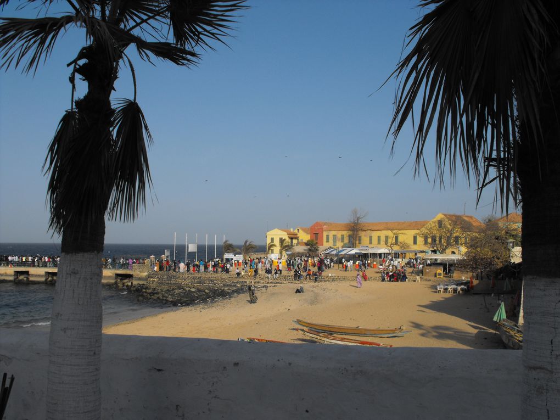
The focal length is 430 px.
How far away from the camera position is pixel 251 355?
11.8ft

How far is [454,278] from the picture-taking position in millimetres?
31922

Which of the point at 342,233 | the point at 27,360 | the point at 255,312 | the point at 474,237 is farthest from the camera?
the point at 342,233

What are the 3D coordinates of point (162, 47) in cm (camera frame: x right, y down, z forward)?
(-91, -126, 335)

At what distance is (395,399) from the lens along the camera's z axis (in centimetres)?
332

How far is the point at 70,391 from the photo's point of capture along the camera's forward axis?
2789 millimetres

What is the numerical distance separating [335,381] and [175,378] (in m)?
1.36

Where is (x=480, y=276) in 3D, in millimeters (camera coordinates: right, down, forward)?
(11934, 3951, 25734)

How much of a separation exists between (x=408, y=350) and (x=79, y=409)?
8.05 feet

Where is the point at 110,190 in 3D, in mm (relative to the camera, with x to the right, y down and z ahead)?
(-1219, -138, 3105)

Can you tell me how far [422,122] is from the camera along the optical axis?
2223 mm

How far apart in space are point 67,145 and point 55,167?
20cm

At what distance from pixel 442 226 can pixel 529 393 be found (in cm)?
5442

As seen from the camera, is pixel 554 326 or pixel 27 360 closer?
pixel 554 326

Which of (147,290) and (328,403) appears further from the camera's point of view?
(147,290)

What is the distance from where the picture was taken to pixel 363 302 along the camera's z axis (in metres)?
23.5

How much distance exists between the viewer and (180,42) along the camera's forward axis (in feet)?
12.5

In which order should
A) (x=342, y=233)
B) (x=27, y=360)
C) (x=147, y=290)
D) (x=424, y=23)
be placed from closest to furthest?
(x=424, y=23) → (x=27, y=360) → (x=147, y=290) → (x=342, y=233)

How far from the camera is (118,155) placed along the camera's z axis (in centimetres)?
310

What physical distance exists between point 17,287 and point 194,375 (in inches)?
1800

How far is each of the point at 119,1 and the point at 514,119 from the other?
2.74 metres

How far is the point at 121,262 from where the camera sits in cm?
5412

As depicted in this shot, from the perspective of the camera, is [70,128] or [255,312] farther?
[255,312]
